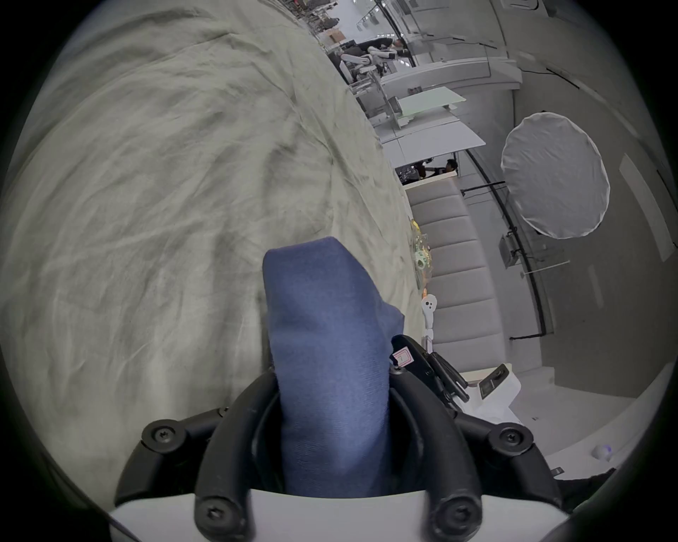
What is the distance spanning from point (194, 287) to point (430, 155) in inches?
120.07

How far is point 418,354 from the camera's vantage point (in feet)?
0.603

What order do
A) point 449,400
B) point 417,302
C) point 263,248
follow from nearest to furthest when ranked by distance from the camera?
point 263,248
point 449,400
point 417,302

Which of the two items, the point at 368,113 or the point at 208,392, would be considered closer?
the point at 208,392

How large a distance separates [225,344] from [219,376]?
1.5 cm

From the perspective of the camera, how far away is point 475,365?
698 mm

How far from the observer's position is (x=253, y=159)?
0.108m

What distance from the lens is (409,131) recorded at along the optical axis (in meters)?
2.849

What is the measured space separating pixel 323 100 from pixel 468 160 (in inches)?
400.88

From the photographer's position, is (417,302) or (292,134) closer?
(292,134)

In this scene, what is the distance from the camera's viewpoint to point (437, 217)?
1.032m

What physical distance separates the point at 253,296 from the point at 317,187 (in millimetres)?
126

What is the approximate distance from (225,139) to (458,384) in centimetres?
26.9

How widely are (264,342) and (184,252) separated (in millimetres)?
59

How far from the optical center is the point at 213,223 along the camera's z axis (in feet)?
0.266

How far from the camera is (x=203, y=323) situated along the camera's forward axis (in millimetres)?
69

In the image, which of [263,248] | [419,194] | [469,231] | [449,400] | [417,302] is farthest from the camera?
[419,194]

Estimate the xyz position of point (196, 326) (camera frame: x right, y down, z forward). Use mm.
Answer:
(-57, 22, 66)

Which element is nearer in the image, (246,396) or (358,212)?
(246,396)

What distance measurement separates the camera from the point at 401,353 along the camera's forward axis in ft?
0.634

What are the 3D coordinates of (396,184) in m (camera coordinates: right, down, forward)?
(0.281, -0.429, 0.902)

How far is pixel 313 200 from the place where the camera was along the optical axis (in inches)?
6.58

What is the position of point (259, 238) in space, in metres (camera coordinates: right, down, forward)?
(-0.045, -0.019, 0.107)
